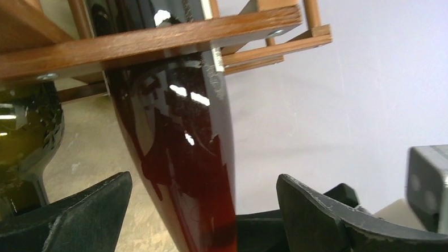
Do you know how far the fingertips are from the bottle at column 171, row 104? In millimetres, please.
47
